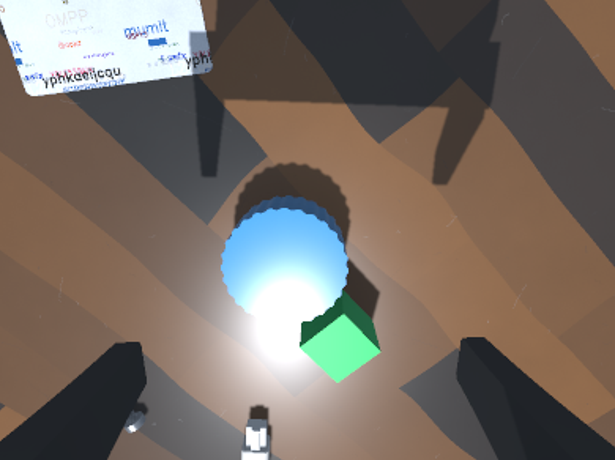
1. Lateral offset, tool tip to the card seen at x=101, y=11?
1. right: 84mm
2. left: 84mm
2
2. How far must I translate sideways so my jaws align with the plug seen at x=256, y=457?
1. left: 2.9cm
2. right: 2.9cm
1
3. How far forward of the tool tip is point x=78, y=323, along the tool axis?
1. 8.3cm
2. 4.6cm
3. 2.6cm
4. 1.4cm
1
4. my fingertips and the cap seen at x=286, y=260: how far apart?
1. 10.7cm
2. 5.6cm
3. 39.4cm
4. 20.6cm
2
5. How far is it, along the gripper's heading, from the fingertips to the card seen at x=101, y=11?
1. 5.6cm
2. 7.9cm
2
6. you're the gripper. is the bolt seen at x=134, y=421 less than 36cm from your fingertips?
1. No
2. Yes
2
